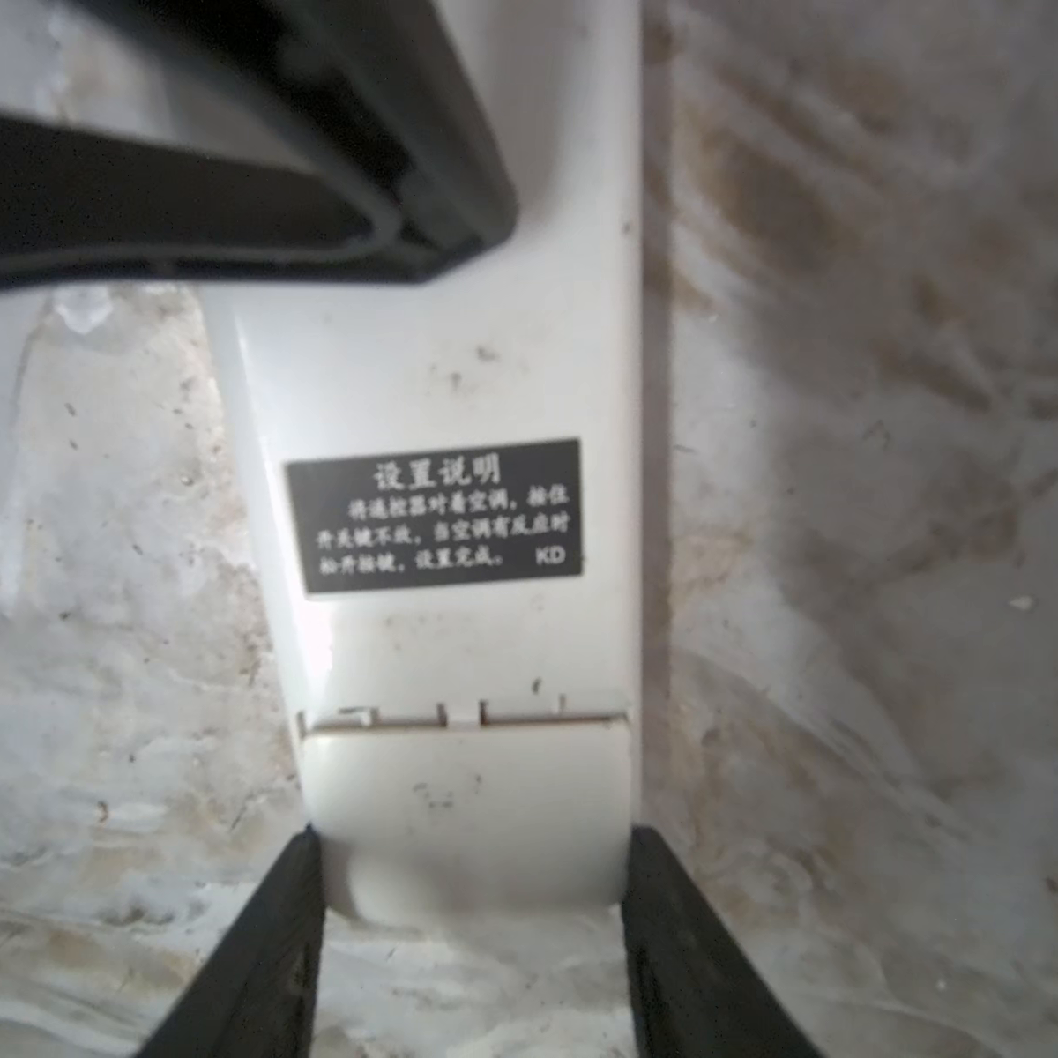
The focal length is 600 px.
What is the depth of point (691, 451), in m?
0.09
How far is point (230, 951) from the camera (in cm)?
6.8
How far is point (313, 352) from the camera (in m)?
0.07
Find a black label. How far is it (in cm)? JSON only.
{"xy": [456, 516], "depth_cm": 7.5}
